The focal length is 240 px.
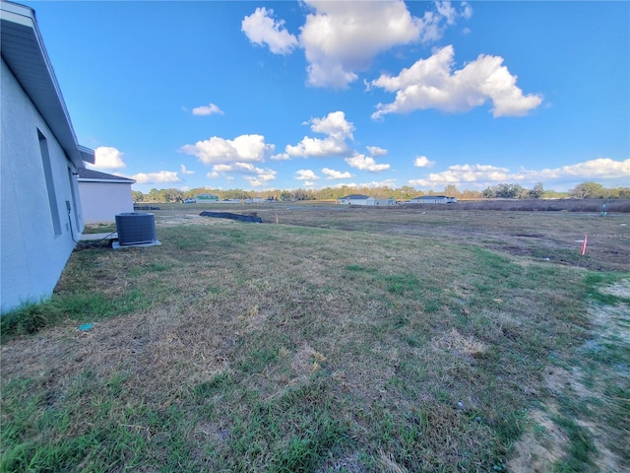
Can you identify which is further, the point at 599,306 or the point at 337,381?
the point at 599,306

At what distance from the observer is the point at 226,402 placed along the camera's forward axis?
184cm

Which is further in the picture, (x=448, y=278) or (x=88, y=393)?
(x=448, y=278)

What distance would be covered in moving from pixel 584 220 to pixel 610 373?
94.1 ft

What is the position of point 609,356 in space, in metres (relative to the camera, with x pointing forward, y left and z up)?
(2.63, -3.22, -1.31)

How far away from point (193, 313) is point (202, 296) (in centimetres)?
59

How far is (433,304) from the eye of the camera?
12.5ft

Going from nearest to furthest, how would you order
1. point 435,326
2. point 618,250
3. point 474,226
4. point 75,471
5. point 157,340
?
point 75,471
point 157,340
point 435,326
point 618,250
point 474,226

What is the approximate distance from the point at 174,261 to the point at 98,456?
14.8 feet

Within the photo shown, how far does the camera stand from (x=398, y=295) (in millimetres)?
4094

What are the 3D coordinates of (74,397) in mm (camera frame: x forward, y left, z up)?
(1756, 1752, -1171)

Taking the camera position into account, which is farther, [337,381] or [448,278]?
[448,278]

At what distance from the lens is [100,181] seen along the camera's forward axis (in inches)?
579

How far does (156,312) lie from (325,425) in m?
2.56

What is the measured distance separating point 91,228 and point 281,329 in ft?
46.0

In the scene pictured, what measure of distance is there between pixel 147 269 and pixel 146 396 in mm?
3645

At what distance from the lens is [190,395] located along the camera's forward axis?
6.17 ft

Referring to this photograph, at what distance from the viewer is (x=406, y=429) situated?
171 centimetres

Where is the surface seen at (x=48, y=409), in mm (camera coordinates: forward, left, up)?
(1646, 1817, -1179)

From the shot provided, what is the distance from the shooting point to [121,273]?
4.48 meters

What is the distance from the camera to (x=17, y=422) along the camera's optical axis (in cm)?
153

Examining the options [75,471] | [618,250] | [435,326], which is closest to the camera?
[75,471]

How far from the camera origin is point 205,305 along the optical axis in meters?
3.37
